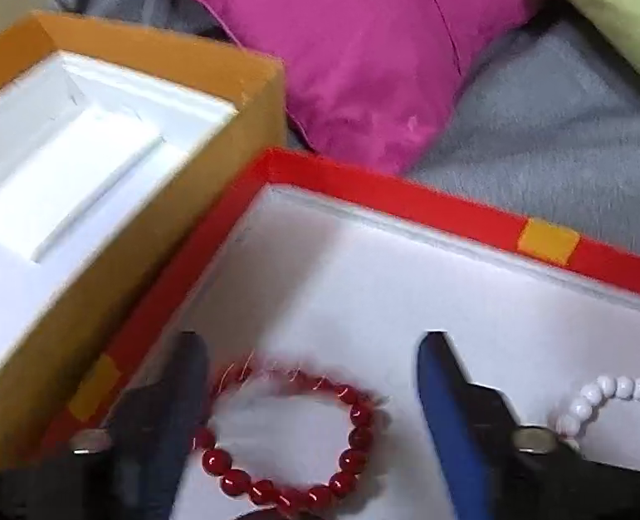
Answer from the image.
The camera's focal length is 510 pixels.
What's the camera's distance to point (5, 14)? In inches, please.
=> 11.0
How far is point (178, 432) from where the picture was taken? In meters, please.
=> 0.091
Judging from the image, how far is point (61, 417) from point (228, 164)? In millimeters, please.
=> 121
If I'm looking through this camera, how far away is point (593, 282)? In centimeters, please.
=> 21.2
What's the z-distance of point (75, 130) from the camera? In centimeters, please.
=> 26.6
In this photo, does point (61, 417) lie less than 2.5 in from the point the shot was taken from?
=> no
